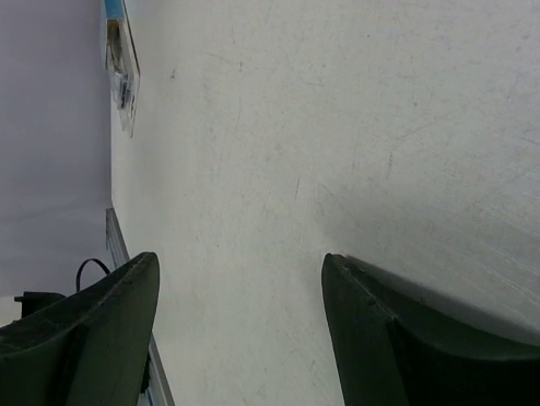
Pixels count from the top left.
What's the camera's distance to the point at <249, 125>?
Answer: 21.1 cm or so.
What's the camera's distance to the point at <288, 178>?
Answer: 18.0 cm or so.
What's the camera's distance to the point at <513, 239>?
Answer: 9.4 cm or so.
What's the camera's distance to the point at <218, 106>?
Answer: 24.9 cm or so.
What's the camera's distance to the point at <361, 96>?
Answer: 13.5 cm or so.
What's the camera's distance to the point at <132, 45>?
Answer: 48.0 cm or so.
